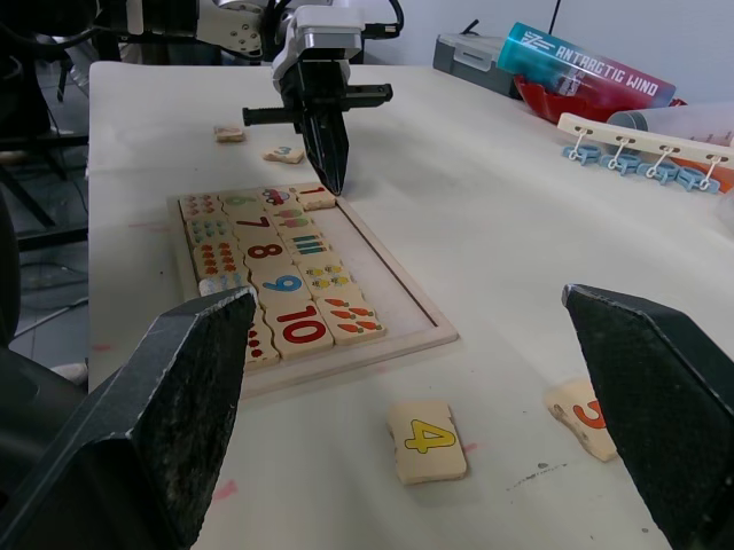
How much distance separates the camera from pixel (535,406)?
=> 20.3 cm, roughly.
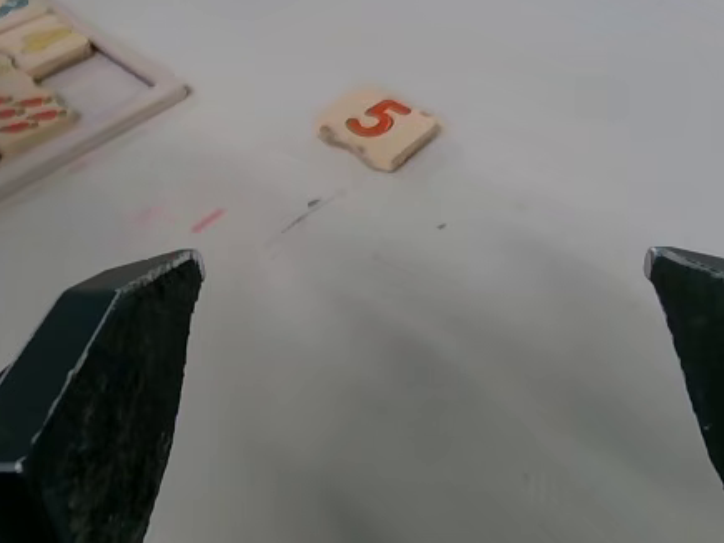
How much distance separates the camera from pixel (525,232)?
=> 18.0 cm, roughly.
